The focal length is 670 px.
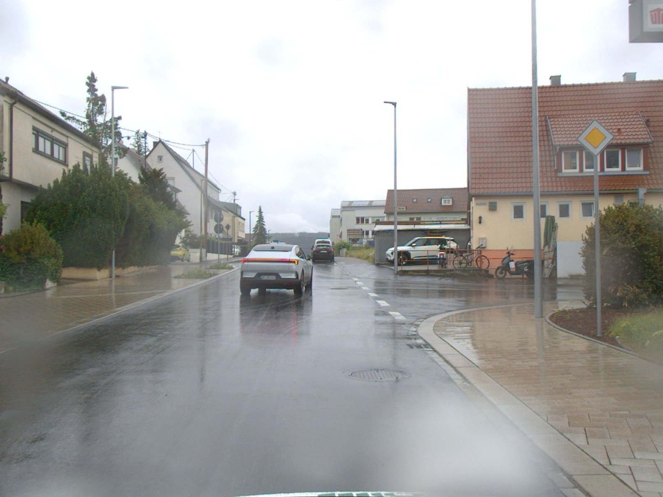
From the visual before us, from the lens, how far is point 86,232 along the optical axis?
27100mm

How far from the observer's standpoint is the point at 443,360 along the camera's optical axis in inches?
356

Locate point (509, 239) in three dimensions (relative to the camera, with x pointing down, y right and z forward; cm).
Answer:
(-43, 860, 3234)

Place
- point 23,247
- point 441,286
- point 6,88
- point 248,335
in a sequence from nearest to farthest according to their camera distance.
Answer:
point 248,335
point 23,247
point 6,88
point 441,286

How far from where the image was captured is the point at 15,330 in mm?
22043

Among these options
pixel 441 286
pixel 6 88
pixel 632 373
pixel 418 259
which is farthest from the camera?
pixel 418 259

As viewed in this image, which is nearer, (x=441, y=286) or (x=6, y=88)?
(x=6, y=88)

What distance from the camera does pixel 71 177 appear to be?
33563 millimetres

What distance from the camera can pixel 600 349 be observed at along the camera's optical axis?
30.0ft

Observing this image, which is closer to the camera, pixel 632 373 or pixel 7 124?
pixel 632 373

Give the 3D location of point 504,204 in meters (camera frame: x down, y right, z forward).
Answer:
(-2.02, 8.41, 32.42)

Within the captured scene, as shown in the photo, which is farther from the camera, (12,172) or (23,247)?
(12,172)

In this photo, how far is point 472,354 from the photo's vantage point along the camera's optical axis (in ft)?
31.0

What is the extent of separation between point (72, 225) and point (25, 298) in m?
5.89

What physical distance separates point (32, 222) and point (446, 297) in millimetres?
19387

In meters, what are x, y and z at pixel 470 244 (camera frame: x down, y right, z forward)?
(-0.21, 7.38, 35.50)

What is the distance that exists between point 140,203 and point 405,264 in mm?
15492

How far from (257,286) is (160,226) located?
1510 cm

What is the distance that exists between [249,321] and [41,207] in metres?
11.9

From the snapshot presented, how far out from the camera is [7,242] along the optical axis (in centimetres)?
2220

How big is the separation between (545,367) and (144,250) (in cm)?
2865

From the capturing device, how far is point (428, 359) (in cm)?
906

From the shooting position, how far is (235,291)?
67.0 ft
